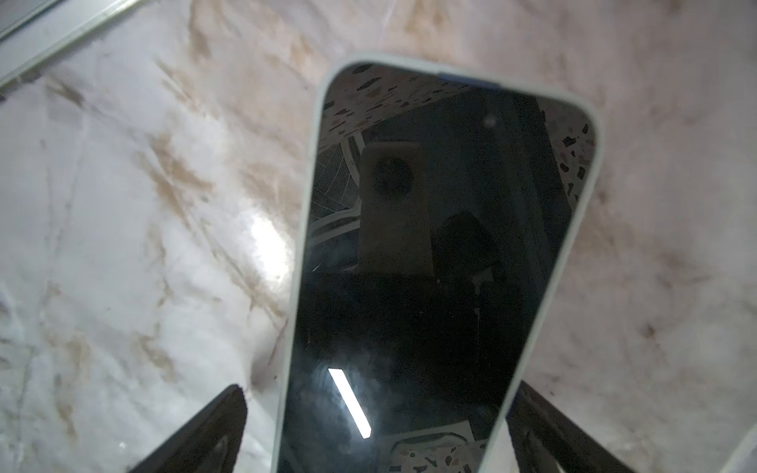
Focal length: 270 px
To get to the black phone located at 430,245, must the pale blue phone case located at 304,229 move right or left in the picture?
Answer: right
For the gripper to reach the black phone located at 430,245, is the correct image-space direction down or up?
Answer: up
